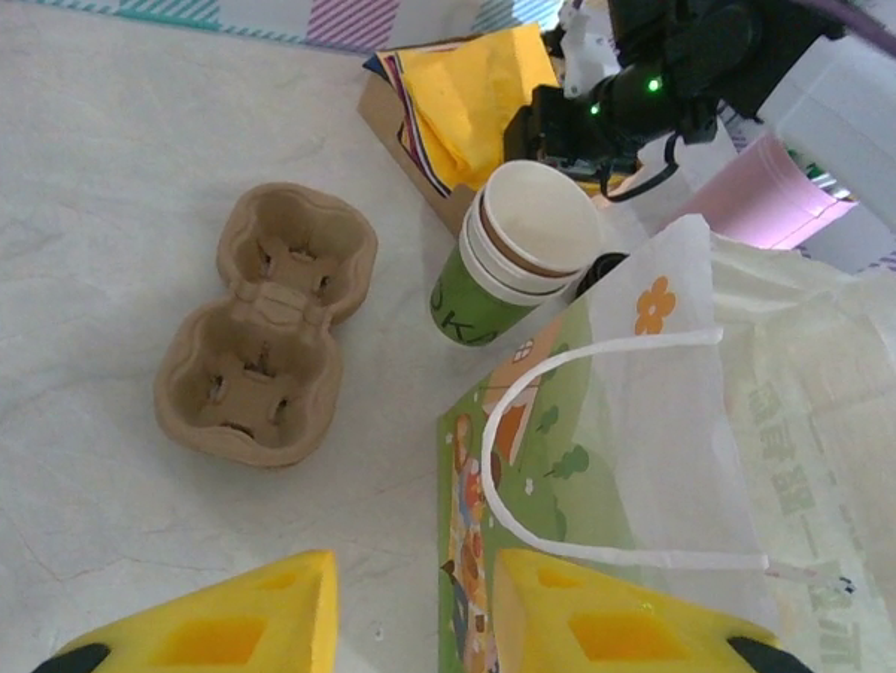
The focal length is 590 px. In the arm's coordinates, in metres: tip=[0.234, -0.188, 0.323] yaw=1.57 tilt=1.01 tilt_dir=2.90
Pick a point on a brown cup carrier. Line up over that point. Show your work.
Brown cup carrier: at (251, 369)
Where the gripper would land: (229, 657)
Offset right in the picture ≈ -0.011 m (measured parallel to the ground, though from here the point appears right of the landing spot)
Offset up in the picture ≈ 0.179 m
Picture right, in the arm's axes = (cos(yaw), sin(yaw)) = (cos(1.57), sin(1.57)) = (0.001, 1.000)
Picture up, in the arm's axes = (-sin(yaw), cos(yaw)) = (-1.000, 0.001)
Move = offset right × picture right + offset up × picture up = -0.011 × (0.001, 1.000) + 0.179 × (-1.000, 0.001) = (-0.179, -0.011) m
Goal = tip + move = (0.234, -0.188) + (-0.179, -0.011) = (0.055, -0.199) m
Length of the move = √((-0.179)² + (-0.011)²) = 0.179 m
Lined up already (within 0.02 m)? 0.179 ≥ 0.02, so no
